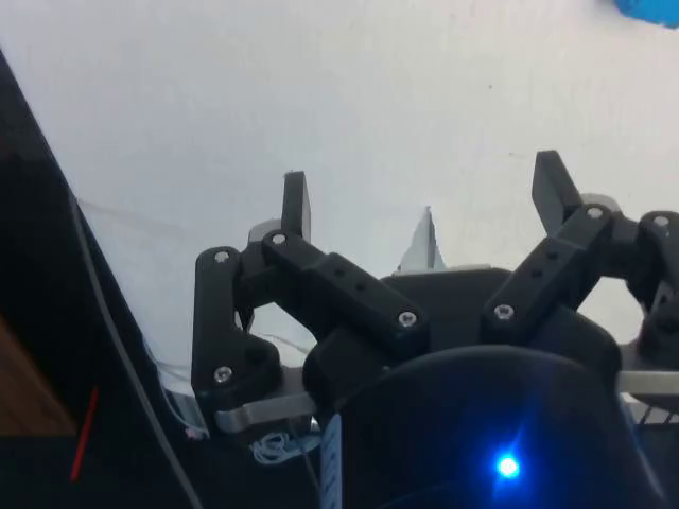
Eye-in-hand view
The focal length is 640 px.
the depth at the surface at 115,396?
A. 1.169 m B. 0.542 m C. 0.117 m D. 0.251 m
A. 1.169 m
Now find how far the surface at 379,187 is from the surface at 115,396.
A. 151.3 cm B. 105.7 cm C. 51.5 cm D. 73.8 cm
D. 73.8 cm
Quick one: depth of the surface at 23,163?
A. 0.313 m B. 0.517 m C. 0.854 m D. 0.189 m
C. 0.854 m
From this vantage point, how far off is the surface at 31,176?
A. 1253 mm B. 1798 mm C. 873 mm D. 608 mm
C. 873 mm
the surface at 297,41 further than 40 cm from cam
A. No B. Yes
B. Yes
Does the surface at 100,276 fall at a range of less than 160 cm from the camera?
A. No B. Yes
B. Yes
